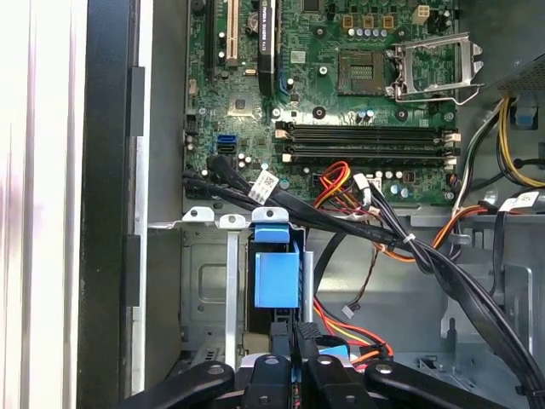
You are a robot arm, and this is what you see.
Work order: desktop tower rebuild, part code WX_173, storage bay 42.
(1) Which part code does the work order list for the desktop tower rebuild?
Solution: WX_173
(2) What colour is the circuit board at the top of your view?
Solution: Green
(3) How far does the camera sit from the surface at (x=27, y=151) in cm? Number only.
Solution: 32.1
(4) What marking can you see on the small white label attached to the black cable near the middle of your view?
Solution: The white label has a small black square code printed on it.
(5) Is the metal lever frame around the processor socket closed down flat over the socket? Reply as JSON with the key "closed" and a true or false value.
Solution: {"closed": false}
